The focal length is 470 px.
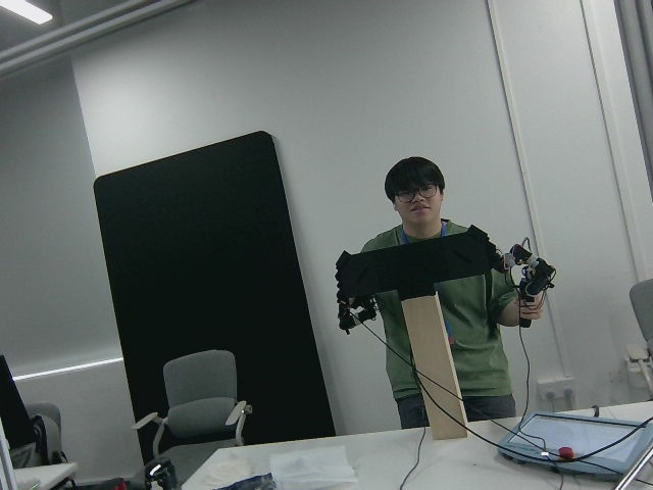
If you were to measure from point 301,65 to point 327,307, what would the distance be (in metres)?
1.35

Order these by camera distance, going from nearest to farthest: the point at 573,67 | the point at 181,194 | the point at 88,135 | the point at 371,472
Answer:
the point at 371,472 → the point at 573,67 → the point at 181,194 → the point at 88,135

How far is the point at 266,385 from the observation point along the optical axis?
2636 millimetres

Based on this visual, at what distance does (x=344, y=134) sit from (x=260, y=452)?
171.9cm

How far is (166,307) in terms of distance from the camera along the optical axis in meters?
2.76

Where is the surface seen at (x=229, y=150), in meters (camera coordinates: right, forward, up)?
(-0.551, 2.673, 0.547)

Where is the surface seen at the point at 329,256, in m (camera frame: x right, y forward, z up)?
(0.011, 2.637, -0.050)

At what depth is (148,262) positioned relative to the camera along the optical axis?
2.78 metres

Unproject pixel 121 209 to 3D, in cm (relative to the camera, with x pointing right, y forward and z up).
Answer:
(-121.5, 281.3, 22.5)

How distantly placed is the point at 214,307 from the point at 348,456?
156.4 centimetres

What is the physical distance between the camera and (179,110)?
9.171 ft

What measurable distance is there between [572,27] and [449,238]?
1.72 meters

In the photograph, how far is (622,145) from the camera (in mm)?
2268

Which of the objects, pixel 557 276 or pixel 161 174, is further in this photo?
pixel 161 174

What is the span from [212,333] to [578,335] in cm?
193.7

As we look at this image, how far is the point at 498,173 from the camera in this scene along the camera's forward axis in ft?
7.93

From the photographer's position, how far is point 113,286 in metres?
2.83

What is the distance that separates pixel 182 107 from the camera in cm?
279.0

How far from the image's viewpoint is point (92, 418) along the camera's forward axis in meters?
2.94

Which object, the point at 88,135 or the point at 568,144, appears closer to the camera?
the point at 568,144

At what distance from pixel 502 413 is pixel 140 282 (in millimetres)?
2116

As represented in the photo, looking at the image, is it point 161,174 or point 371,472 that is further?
point 161,174

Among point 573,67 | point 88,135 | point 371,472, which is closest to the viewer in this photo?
point 371,472
